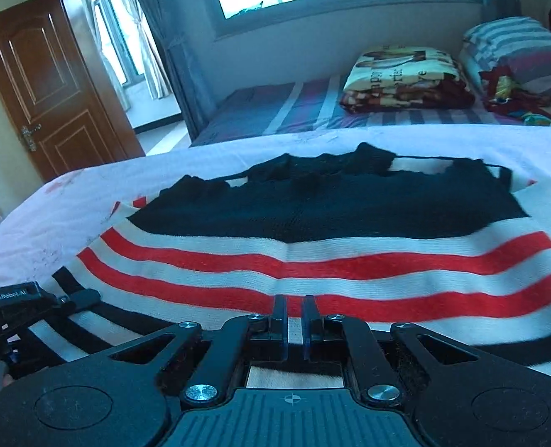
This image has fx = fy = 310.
Is the striped knit sweater seen at (334, 269) further away from the camera than pixel (516, 307)?
Yes.
I'd like to know how much farther pixel (463, 21) is than pixel (277, 180) from where the camera is.
Approximately 32.2 inches.
Estimate depth: pixel (182, 184).
Approximately 14.3 inches.
Distance from camera to pixel (220, 373): does it exceed 1 inch?
Yes.
Range to pixel (390, 53)?
Approximately 48.4 inches.
Range to pixel (287, 131)?
Approximately 44.6 inches.
Work out how far the striped knit sweater seen at (334, 269) is from pixel (182, 184).
Approximately 9.0 inches.
